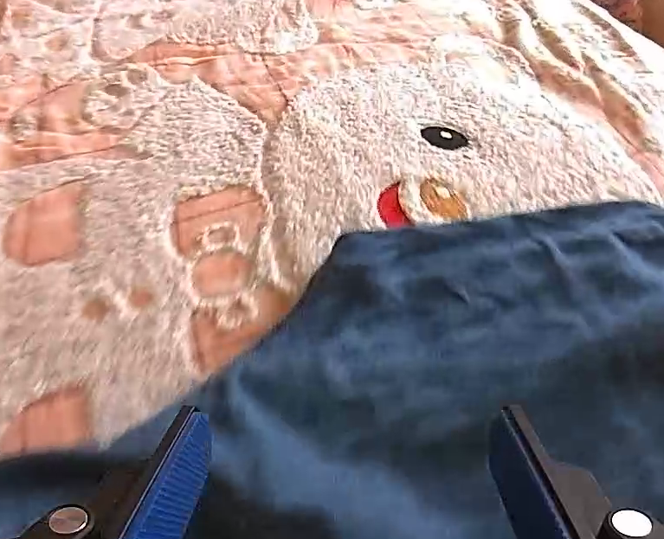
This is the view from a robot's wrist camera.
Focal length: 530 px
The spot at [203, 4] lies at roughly 42 cm from the camera.
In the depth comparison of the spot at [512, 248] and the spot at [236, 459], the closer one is the spot at [236, 459].
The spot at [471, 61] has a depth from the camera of 40 cm.
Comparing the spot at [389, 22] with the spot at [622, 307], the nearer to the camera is the spot at [622, 307].
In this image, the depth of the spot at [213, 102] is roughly 32 cm.
